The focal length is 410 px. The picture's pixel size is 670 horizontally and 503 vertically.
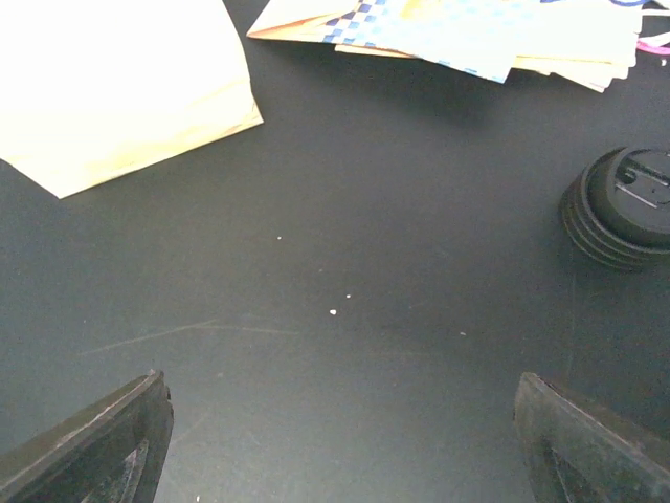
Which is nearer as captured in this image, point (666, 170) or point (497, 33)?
point (666, 170)

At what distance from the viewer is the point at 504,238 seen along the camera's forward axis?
0.332 metres

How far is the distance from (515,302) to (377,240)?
11.7cm

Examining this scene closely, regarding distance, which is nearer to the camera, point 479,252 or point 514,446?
point 514,446

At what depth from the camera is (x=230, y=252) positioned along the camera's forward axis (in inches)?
13.86

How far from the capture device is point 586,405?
7.3cm

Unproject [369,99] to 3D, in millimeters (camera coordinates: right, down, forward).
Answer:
(37, -149, 396)

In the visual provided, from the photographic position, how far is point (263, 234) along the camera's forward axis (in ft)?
1.166

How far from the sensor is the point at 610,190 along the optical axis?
11.03 inches

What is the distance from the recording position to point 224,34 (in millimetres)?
302

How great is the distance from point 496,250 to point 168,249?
278 mm

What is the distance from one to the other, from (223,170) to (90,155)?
0.370 ft

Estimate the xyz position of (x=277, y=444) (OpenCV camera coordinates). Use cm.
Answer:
(-3.8, 13.8, 29.3)

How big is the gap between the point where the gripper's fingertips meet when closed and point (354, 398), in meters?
0.217

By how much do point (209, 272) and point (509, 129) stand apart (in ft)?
0.966

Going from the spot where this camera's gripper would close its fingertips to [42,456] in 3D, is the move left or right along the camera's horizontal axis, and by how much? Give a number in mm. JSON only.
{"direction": "left", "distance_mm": 44}

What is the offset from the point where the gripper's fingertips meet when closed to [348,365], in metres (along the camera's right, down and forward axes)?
(0.010, 0.051, 0.213)

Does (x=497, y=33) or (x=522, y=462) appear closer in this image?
(x=522, y=462)

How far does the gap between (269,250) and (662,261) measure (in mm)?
295

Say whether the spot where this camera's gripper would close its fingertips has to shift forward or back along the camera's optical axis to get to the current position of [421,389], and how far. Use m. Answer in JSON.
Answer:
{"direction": "forward", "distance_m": 0.202}

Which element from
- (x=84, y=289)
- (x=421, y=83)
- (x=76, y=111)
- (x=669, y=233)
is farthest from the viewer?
(x=421, y=83)

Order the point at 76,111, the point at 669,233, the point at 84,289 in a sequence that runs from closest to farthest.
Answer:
1. the point at 669,233
2. the point at 76,111
3. the point at 84,289

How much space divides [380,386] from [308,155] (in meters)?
0.212

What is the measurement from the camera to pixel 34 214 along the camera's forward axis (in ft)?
1.269

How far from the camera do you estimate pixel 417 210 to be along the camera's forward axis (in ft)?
1.144

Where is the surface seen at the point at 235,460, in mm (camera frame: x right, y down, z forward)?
(-69, 149, 292)

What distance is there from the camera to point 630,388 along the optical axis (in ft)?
0.932
